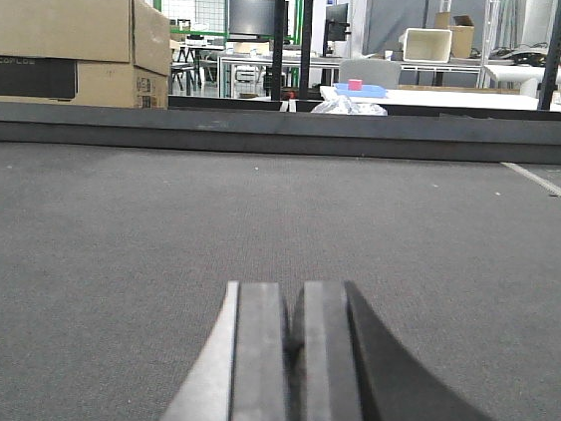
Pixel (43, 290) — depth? ~45.3 centimetres
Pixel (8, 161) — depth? ~86.2 centimetres
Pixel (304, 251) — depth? ~55.1 centimetres
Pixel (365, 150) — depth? ~98.3 centimetres
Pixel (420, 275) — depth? ~51.0 centimetres
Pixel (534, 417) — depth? ~32.5 centimetres
